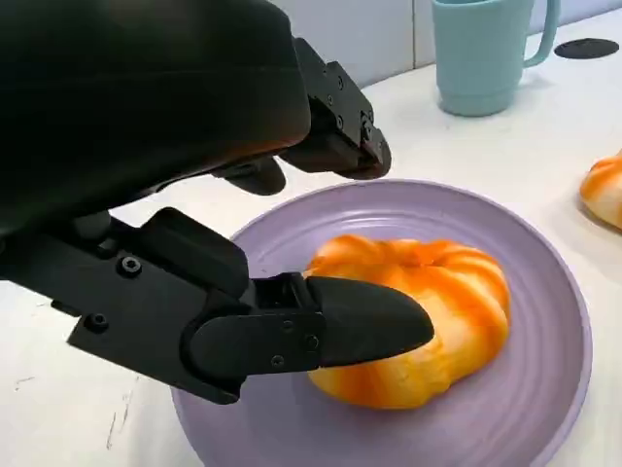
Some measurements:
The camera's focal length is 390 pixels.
Checking: how far is pixel (521, 319) from my camera right now?
A: 22.1 inches B: 15.2 inches C: 10.5 inches D: 7.2 inches
D: 7.2 inches

How far into the scene is pixel (304, 185), counting from the camera?
A: 28.0 inches B: 12.6 inches C: 8.4 inches D: 18.8 inches
B: 12.6 inches

How far away does pixel (260, 370) sit from the point where this was shot?
A: 1.8 inches B: 2.6 inches C: 3.7 inches
C: 3.7 inches

For pixel (317, 217) and pixel (577, 333), which is farther from the camera?
A: pixel (317, 217) B: pixel (577, 333)
A: pixel (317, 217)

Estimate the camera's range to pixel (535, 310).
A: 3.7 inches B: 13.9 inches C: 7.2 inches
C: 7.2 inches

the camera and pixel (233, 418) less than 14 inches apart?
A: Yes B: No
A: Yes

Distance of pixel (577, 333) relative to pixel (521, 319)?
A: 1.0 inches B: 1.9 inches
A: 1.0 inches

